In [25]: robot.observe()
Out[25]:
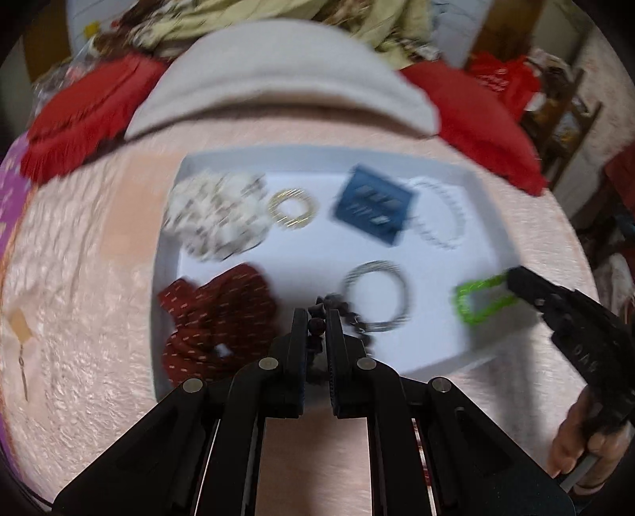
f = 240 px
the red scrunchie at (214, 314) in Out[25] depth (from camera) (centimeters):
14
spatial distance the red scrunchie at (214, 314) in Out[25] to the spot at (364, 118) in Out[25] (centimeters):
32
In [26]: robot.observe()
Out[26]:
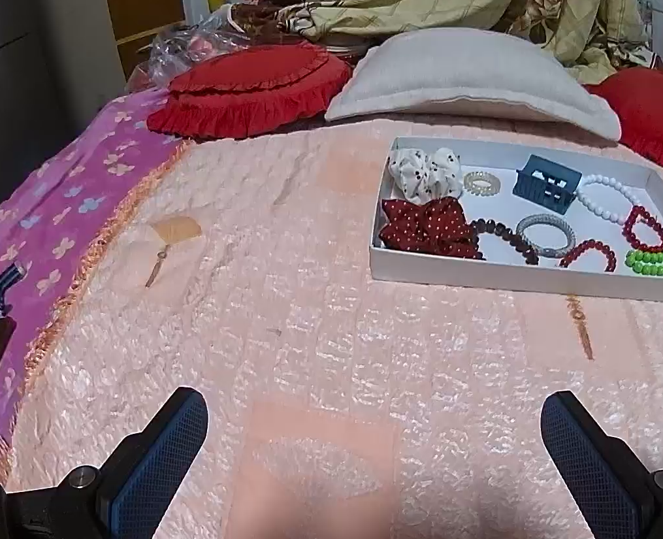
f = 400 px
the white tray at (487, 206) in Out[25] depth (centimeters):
24
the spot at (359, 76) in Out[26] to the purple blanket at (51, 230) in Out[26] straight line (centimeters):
50
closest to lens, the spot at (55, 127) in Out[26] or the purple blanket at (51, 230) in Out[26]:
purple blanket at (51, 230) in Out[26]
